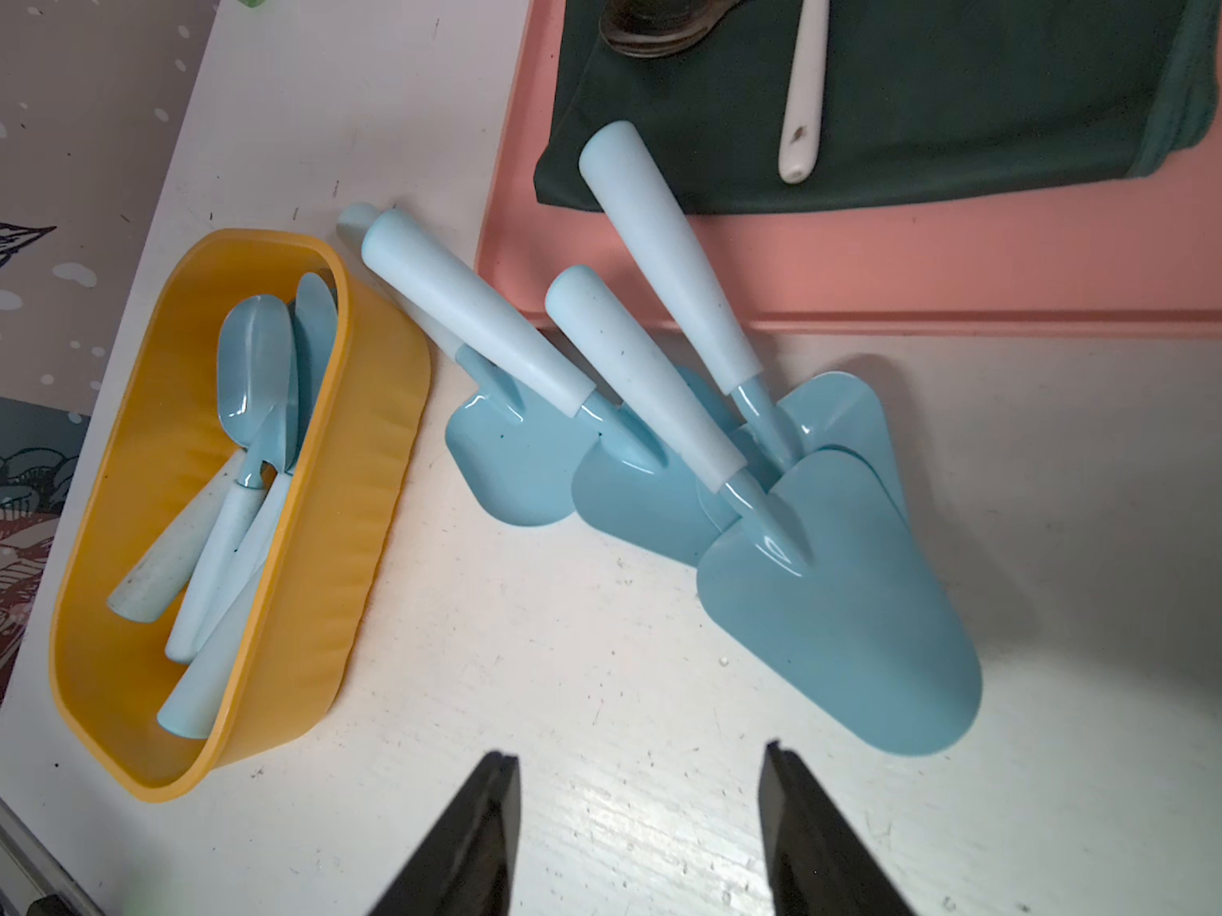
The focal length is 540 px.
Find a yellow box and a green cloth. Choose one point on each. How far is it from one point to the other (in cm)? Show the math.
Yellow box: at (114, 674), depth ≈ 28.5 cm
Green cloth: at (978, 97), depth ≈ 19.6 cm
Offset in the image plane ≈ 46.4 cm
Depth offset = 28.5 - 19.6 = 8.9 cm
Total distance = √(offset in the image plane² + depth offset²) = √(46.4² + 8.9²) = 47.2 cm
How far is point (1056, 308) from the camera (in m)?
0.18
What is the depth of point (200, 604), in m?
0.30
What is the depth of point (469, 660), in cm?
25.3
